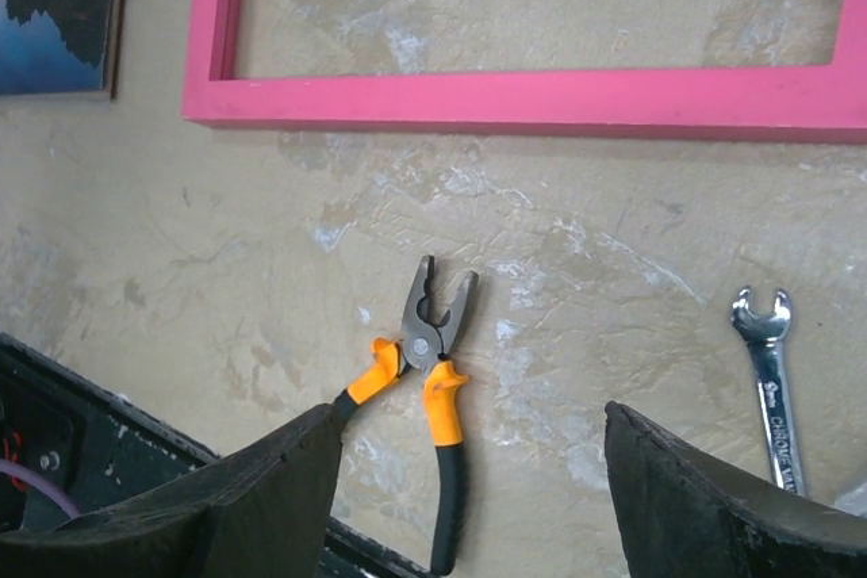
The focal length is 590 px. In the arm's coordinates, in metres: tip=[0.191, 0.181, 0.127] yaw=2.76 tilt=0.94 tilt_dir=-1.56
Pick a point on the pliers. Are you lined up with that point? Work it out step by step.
Pliers: pixel (421, 352)
Where the gripper would land if lowered vertically: (592, 386)
Gap right in the picture ~ -0.075 m
Gap up in the picture ~ 0.013 m
Picture right, in the arm's axes = (cos(yaw), sin(yaw)) = (cos(2.76), sin(2.76)) = (-0.928, 0.372)
Picture up, in the arm's axes = (-sin(yaw), cos(yaw)) = (-0.372, -0.928)
Move = gap right * picture right + gap up * picture up = -0.075 * (-0.928, 0.372) + 0.013 * (-0.372, -0.928) = (0.065, -0.040) m
Target = tip + move = (0.191, 0.181) + (0.065, -0.040) = (0.256, 0.141) m
Distance to move = sqrt(0.065**2 + (-0.040)**2) = 0.076 m
Lined up (within 0.02 m)? 0.076 >= 0.02, so no
